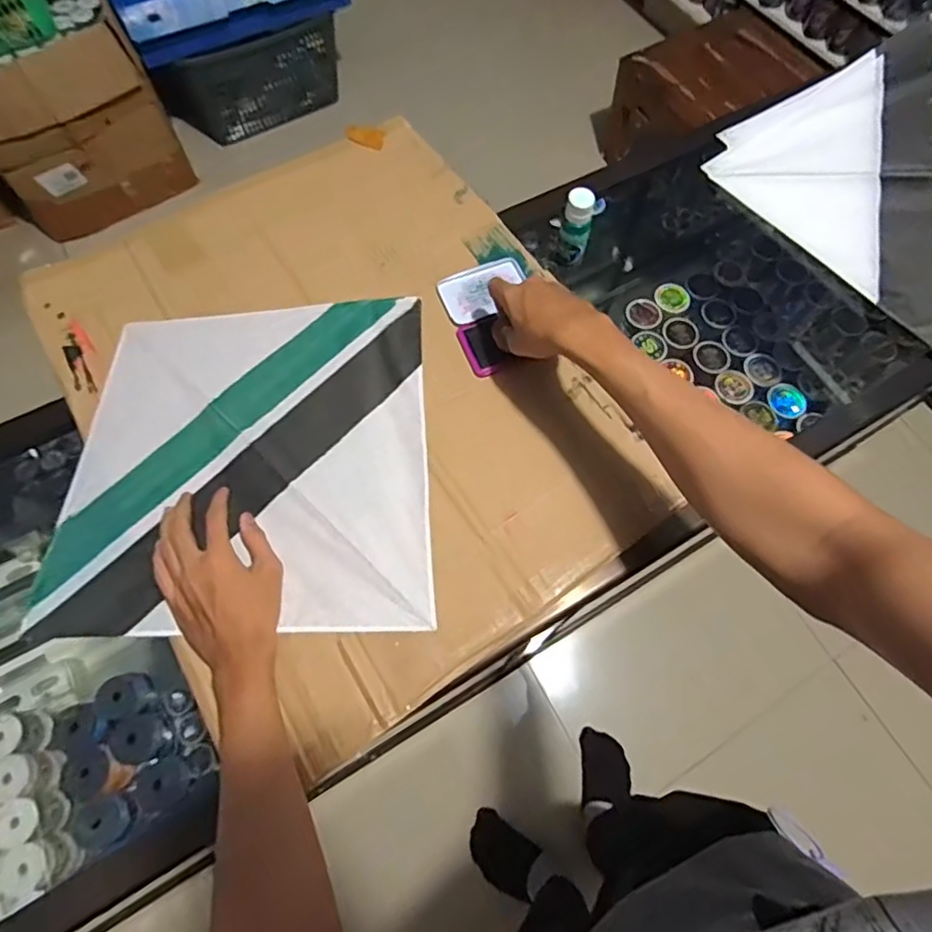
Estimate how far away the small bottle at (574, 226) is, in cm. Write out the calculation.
Endpoints: (585, 186), (565, 266)
True size: about 9.4 cm
Size in the image = sqrt((585 - 565)^2 + (266 - 186)^2) = 82 px
Focal length: about 600 px
Depth = focal length * true size / size in the image = 600 * 9.4 / 82 = 68.8 cm
